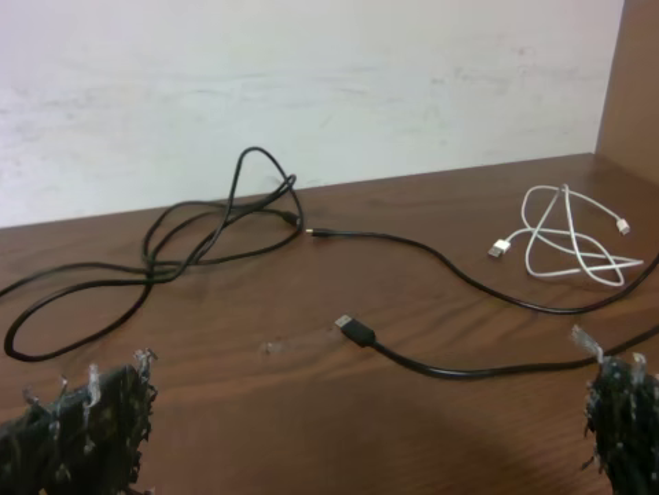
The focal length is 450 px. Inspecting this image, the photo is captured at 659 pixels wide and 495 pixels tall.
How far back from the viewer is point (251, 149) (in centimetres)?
58.8

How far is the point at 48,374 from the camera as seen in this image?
0.35 m

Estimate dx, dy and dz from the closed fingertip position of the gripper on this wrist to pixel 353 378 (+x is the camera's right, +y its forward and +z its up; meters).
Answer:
(0.012, 0.229, -0.061)

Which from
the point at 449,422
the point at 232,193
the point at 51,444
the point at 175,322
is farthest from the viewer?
the point at 232,193

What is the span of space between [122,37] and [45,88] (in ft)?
0.34

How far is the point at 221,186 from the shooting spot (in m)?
0.61

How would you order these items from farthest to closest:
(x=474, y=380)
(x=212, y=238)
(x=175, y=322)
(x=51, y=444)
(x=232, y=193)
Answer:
(x=232, y=193)
(x=212, y=238)
(x=175, y=322)
(x=474, y=380)
(x=51, y=444)

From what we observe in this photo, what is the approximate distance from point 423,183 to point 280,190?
0.20 m

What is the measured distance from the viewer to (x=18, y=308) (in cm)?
43.0

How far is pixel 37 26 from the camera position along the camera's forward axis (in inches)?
19.16

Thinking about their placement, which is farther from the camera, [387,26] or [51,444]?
[387,26]

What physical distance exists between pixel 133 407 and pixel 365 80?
54.7cm

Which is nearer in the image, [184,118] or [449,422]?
[449,422]

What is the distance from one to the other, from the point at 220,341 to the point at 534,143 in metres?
0.55

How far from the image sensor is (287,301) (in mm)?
409

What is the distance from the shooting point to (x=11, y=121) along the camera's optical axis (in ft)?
1.73

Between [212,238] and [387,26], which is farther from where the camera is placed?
[387,26]

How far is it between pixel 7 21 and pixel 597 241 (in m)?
0.66

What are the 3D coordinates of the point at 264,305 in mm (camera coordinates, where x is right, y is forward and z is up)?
(-58, 407, -53)

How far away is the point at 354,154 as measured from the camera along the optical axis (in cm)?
61.8

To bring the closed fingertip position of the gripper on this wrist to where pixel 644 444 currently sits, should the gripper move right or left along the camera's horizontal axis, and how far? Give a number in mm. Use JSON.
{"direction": "right", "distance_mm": 50}

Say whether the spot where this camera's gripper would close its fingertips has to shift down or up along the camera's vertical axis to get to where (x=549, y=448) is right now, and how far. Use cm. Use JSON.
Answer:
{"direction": "down", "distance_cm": 8.8}

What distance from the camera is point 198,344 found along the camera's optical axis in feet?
1.21

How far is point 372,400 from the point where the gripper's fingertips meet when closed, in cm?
22.4

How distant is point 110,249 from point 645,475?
1.756 ft

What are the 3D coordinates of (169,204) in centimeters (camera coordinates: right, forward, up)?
(-21.2, 60.8, 5.8)

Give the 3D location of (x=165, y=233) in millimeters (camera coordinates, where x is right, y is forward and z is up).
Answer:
(-193, 540, 17)
